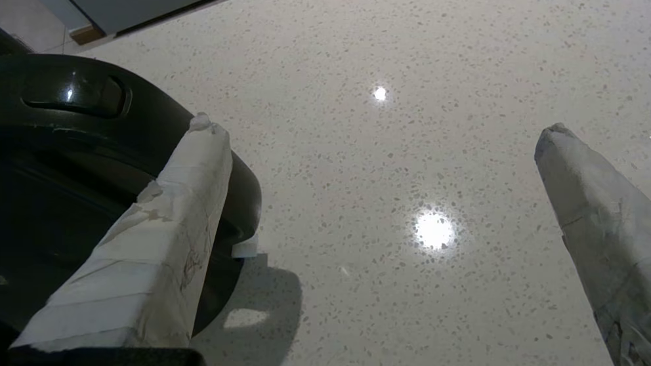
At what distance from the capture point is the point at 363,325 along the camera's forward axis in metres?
0.293

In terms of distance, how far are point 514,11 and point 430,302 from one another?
0.884 feet

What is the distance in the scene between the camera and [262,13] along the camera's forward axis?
44.8 cm

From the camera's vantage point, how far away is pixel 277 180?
1.174 feet

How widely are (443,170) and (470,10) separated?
0.550ft

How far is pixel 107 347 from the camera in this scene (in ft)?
0.214

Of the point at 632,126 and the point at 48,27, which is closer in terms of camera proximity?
the point at 632,126

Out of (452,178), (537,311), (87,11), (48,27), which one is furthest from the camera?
(48,27)

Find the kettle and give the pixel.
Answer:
(60, 146)

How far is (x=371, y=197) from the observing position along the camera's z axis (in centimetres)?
33.0

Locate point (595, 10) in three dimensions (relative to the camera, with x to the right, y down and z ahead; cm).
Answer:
(23.5, -15.0, 34.5)

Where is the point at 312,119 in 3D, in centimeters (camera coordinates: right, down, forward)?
(-1.1, -5.6, 37.4)

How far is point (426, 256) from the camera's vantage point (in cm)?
30.1

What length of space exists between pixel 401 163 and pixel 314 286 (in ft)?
0.383

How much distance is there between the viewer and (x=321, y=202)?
0.339 m

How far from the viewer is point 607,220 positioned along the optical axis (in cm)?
8.3

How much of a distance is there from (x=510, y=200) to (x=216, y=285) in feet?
0.721

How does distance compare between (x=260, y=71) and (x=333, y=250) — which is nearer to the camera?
(x=333, y=250)
